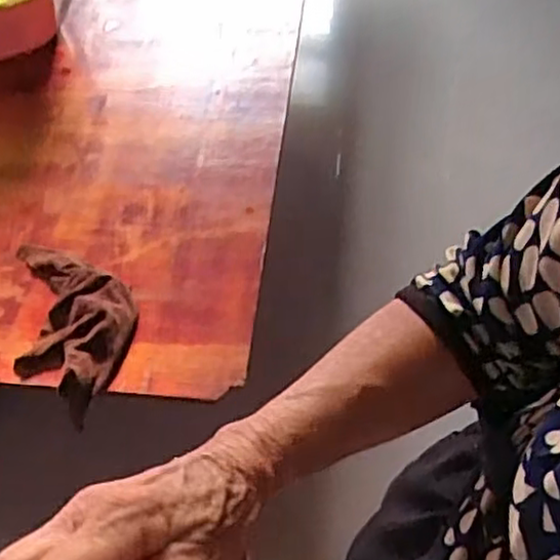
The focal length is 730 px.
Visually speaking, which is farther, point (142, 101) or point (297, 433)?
point (142, 101)

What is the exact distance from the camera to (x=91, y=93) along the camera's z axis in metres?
1.06

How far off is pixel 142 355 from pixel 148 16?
0.59 m

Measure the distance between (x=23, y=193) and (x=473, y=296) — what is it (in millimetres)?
778

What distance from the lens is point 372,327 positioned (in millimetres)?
388

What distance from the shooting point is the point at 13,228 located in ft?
3.13

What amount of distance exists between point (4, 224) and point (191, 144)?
0.26m

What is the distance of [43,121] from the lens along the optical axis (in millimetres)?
1040

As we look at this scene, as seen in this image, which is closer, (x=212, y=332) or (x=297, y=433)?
(x=297, y=433)

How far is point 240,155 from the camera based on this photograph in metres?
1.00

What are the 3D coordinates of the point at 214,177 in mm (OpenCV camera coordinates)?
(-85, -133, 973)

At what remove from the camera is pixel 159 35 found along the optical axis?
1.16 m

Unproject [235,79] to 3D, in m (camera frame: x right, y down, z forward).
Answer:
(-0.066, -0.298, 1.112)

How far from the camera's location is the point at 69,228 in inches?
35.97

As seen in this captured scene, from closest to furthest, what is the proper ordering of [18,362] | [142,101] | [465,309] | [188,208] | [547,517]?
[547,517]
[465,309]
[18,362]
[188,208]
[142,101]

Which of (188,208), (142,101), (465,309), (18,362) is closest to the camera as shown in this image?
(465,309)

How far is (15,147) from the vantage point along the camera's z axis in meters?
1.00

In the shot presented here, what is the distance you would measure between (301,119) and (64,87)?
0.94 meters

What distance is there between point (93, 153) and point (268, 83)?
27.5 cm

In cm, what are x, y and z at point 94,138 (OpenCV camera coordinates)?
(-25.3, -19.2, 102.2)

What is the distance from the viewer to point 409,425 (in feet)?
1.21

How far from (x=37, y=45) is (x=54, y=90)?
0.09 meters

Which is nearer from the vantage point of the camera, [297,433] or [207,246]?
[297,433]
